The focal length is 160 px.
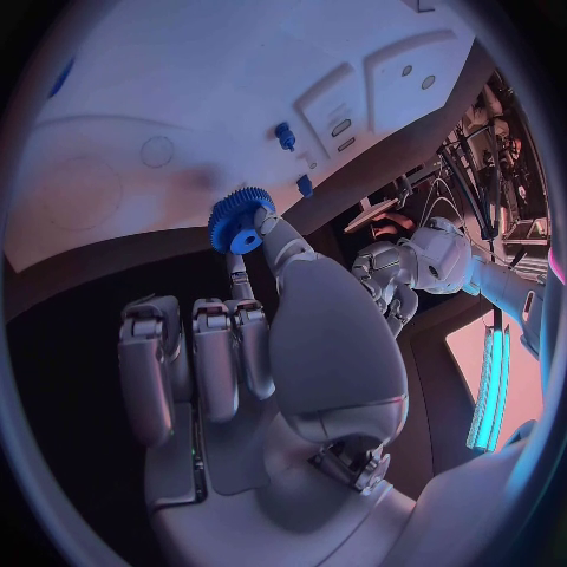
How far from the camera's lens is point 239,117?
0.087m

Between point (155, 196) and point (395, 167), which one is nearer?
point (155, 196)

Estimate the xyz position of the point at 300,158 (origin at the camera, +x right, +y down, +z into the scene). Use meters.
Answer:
(0.026, -0.121, 0.170)

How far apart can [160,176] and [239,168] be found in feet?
0.243

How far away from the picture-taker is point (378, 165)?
0.937 ft

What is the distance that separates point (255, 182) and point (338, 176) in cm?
18.3

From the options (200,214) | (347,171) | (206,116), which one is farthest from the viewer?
(347,171)

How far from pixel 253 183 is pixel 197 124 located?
10.2 centimetres

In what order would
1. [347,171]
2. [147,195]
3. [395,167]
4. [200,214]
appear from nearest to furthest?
[147,195] → [200,214] → [347,171] → [395,167]

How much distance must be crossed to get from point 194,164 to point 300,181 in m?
0.154

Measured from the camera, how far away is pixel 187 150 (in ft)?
0.289

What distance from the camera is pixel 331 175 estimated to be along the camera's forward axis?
24.8cm

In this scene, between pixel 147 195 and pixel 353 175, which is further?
pixel 353 175

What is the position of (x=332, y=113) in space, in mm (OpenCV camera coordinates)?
(48, -122, 107)

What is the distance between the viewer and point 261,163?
0.148 metres

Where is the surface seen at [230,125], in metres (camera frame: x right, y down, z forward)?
(-0.034, -0.091, 0.090)

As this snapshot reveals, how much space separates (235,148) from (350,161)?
205mm

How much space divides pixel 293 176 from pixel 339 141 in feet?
0.243

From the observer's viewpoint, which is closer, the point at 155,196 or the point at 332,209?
the point at 155,196

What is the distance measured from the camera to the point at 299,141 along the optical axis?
0.454 ft

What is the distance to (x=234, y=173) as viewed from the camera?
141 mm

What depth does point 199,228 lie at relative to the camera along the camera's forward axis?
0.670 ft

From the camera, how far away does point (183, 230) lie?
0.186 m
